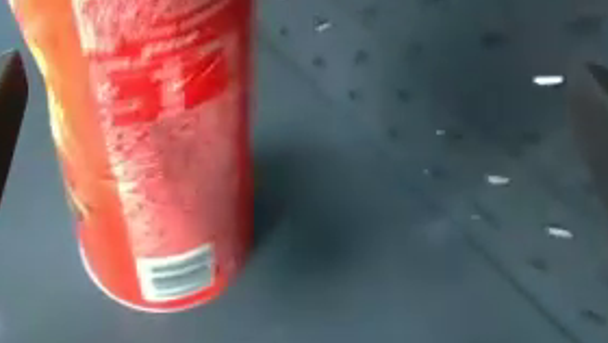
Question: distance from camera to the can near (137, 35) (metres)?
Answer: 0.163 meters.

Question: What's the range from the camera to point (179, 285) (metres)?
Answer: 0.266 meters.

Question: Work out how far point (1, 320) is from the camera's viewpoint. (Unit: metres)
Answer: 0.279 meters.

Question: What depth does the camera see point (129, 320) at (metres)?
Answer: 0.284 meters.

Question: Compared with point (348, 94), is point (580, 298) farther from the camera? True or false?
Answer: False.

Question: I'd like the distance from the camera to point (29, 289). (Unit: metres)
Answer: 0.287 meters.

